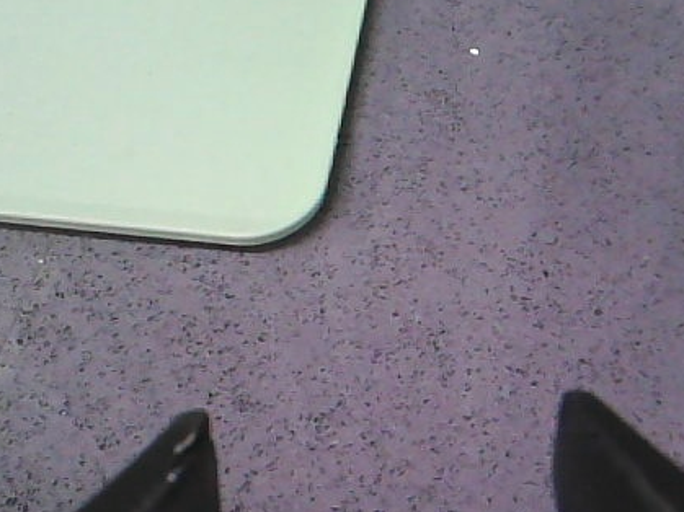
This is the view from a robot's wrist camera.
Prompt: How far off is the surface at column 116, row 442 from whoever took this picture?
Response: About 30.2 cm.

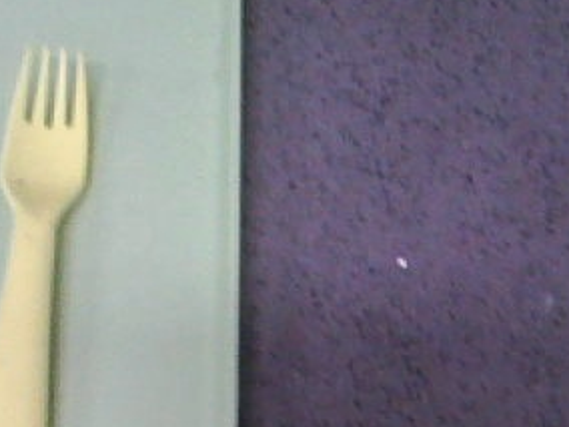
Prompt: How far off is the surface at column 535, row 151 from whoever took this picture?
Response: About 33.5 cm.

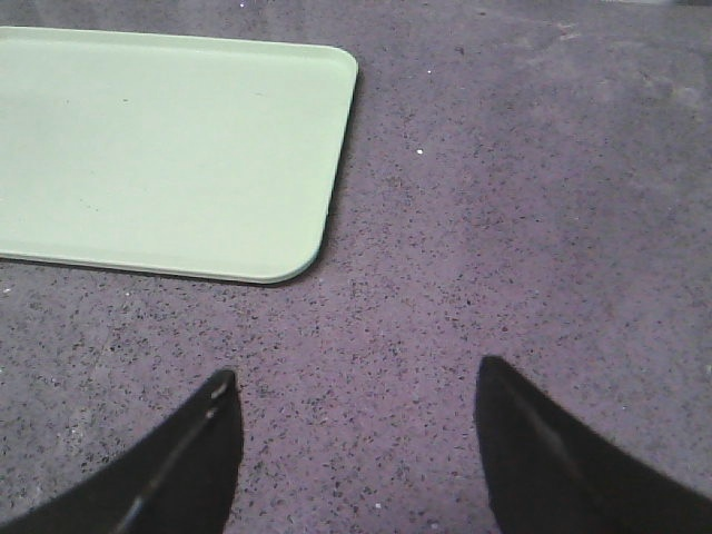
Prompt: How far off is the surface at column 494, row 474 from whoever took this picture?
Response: About 10.3 cm.

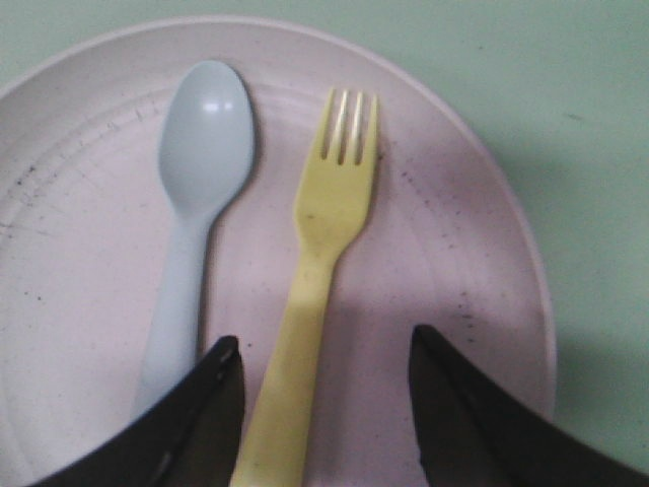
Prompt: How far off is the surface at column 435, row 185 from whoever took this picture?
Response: About 17.5 cm.

